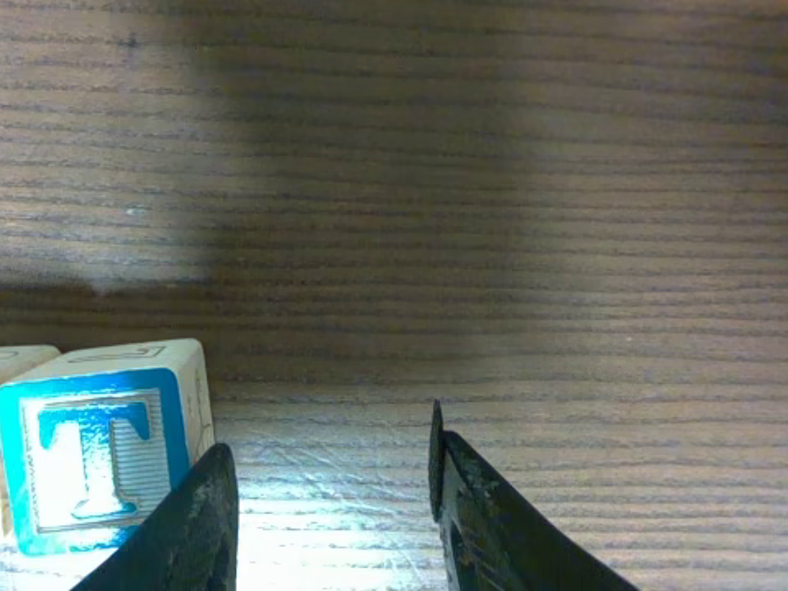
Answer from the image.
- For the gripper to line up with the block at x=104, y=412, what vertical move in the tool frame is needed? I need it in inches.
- A correction of 0.7 in up.
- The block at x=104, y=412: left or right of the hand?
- From what I can see, left.
